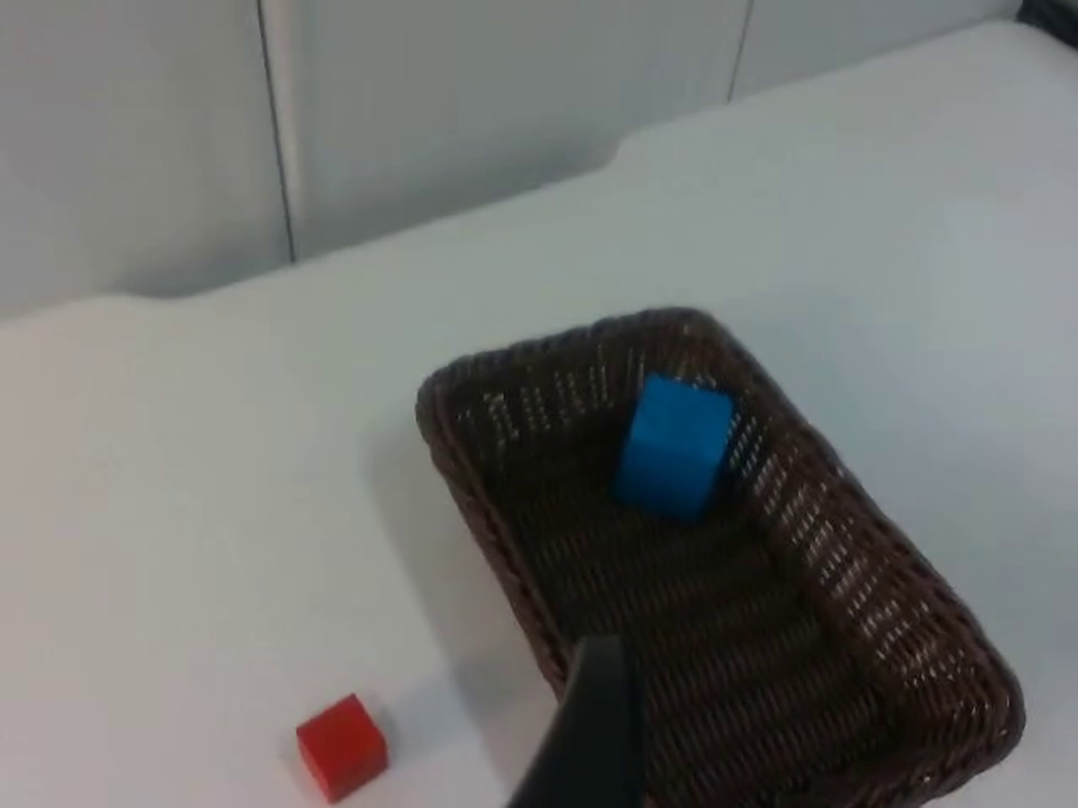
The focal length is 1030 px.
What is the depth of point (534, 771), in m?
0.12
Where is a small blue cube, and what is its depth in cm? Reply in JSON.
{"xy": [676, 446], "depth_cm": 52.7}
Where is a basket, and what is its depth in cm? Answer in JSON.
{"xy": [817, 672], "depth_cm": 51.2}
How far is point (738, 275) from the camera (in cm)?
73.7
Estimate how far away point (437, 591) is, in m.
0.54
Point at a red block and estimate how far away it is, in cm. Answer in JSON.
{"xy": [342, 744], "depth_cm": 44.9}
